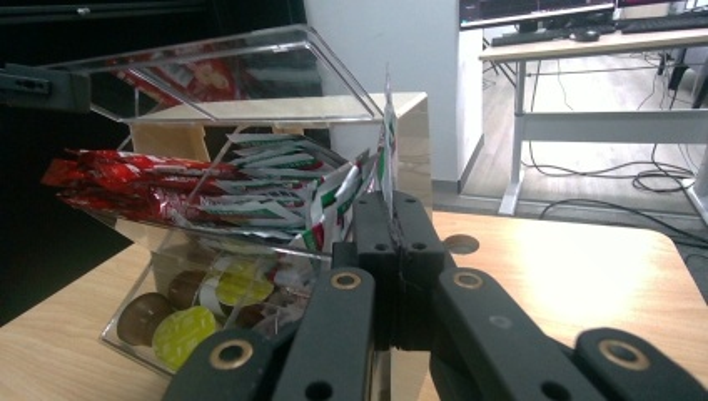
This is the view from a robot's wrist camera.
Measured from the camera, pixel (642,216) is 1.57 metres away.
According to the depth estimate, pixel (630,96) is 2.61 metres from the camera.
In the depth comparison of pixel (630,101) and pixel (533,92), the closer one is pixel (533,92).
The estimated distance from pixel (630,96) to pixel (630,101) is 0.14 metres.
